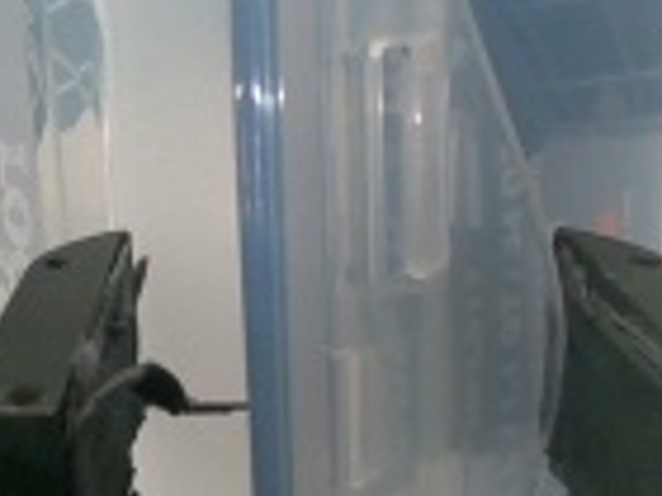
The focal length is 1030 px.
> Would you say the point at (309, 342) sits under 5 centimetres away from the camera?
No
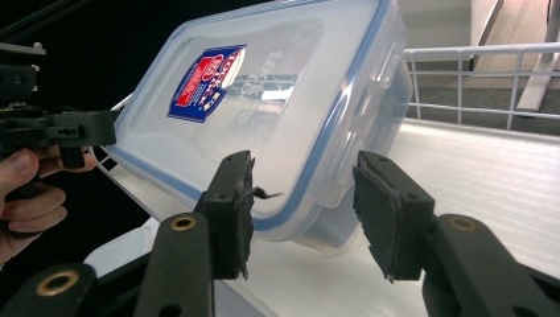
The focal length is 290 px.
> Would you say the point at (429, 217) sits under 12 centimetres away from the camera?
Yes
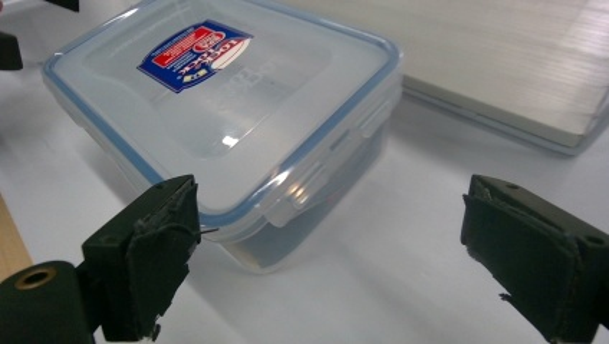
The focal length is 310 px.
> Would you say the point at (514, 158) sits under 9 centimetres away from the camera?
No
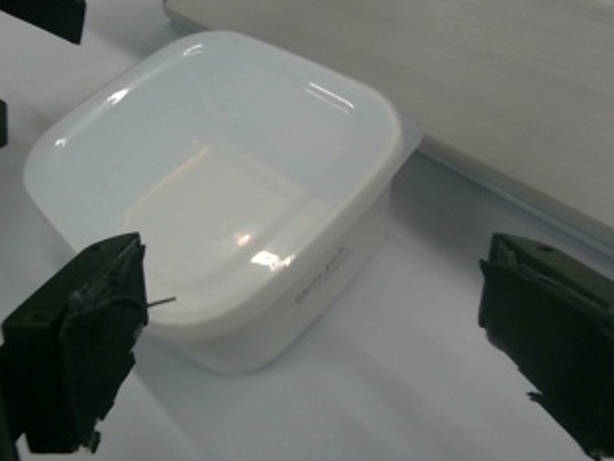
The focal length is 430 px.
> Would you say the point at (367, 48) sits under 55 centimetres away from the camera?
Yes
